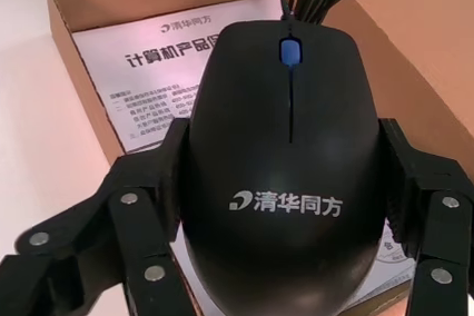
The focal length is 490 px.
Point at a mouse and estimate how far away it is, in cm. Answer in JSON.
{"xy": [284, 173], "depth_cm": 12.4}
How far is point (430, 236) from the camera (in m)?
0.10
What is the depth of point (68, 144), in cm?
26.3
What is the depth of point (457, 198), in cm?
11.7
